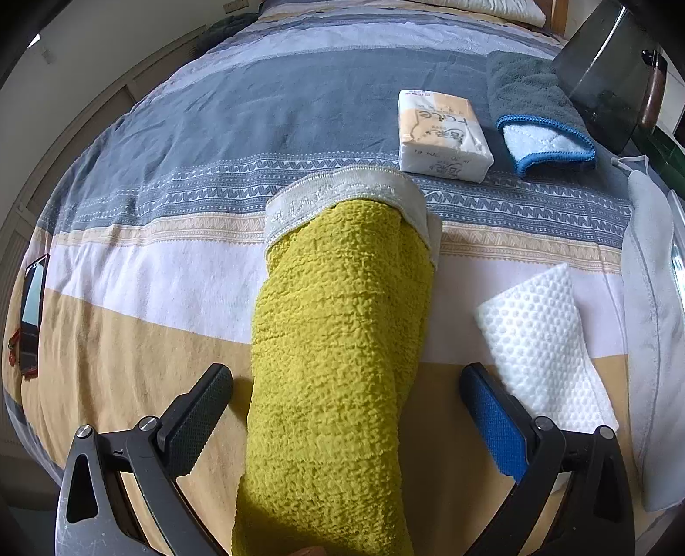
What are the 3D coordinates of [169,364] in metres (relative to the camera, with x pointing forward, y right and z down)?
(0.116, -0.091, 0.044)

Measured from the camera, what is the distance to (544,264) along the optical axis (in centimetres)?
11.5

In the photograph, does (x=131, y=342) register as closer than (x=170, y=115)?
Yes

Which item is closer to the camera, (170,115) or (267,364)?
(267,364)

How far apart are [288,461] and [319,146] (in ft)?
0.581

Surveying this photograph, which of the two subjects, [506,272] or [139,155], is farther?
[139,155]

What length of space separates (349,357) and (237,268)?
9.0 cm

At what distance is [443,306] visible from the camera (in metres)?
0.114

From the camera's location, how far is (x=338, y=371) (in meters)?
0.070

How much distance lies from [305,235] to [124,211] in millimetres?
205

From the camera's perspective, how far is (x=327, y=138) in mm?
174

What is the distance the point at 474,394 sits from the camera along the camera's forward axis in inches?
3.43

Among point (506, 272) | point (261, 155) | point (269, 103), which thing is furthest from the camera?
point (269, 103)

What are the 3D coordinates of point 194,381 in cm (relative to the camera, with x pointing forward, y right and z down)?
(11.2, -7.3, 5.0)

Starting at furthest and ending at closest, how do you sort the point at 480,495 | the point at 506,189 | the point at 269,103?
the point at 269,103 → the point at 506,189 → the point at 480,495

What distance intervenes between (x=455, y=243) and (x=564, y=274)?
0.189 feet

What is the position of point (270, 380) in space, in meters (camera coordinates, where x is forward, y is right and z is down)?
(0.077, -0.022, 0.031)

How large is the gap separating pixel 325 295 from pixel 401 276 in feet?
0.094

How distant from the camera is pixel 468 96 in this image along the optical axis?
0.194 m

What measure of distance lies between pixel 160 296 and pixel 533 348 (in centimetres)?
19.2

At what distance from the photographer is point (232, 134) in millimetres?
197

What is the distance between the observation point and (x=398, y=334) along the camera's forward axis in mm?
86

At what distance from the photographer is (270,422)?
69 mm
